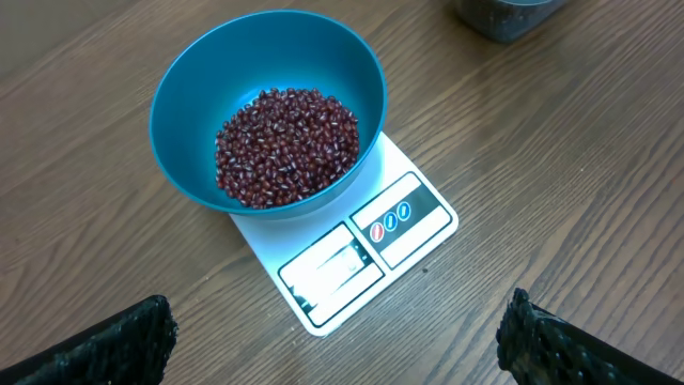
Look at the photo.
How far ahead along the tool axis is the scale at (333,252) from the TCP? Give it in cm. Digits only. 16.1
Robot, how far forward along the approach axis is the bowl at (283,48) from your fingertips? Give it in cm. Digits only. 24.9
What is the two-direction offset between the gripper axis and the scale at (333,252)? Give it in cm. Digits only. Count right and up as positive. -0.7, -9.5
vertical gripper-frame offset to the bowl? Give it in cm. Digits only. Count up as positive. 5.3
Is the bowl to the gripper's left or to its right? left
